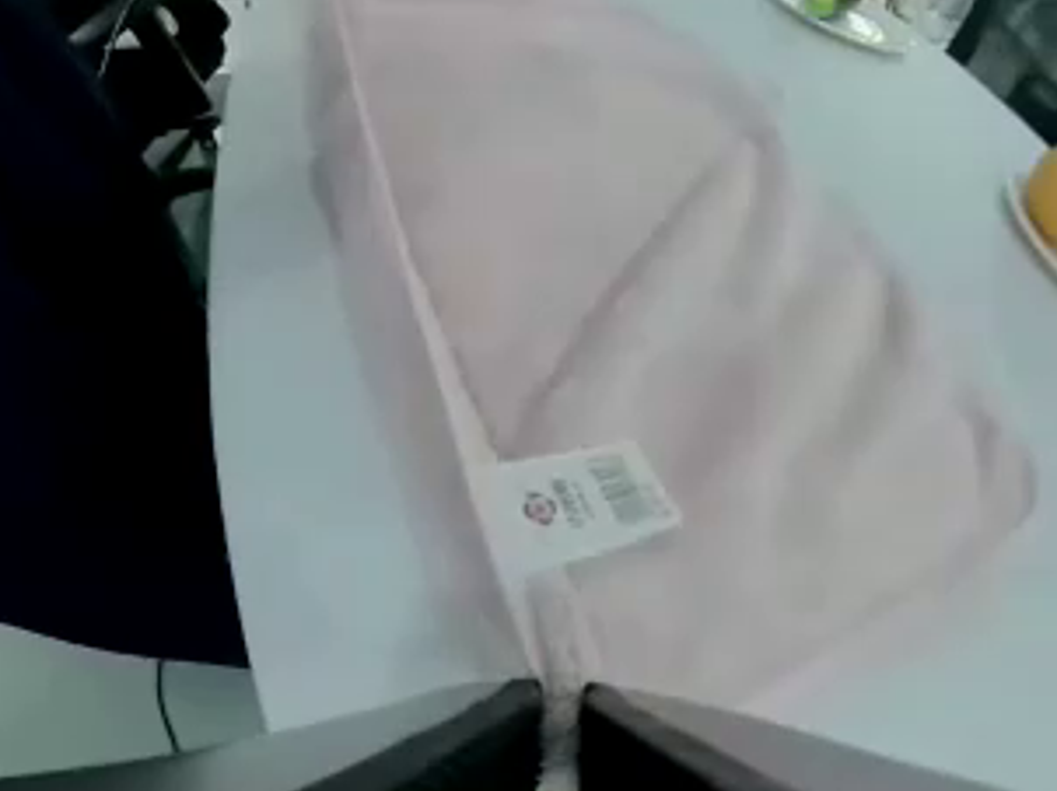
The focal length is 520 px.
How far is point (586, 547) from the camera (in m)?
0.172
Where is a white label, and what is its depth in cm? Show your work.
Pixel: (572, 502)
Endpoints: (492, 524), (658, 483)
Span in the image = √((658 - 492)² + (524 - 483)²) = 171 px
Real span ≈ 6.0 cm
Distance = focal length × real span / span in the image = 520 × 6.0 / 171 = 18.2 cm
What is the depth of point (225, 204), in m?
0.229
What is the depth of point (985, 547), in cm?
18.6
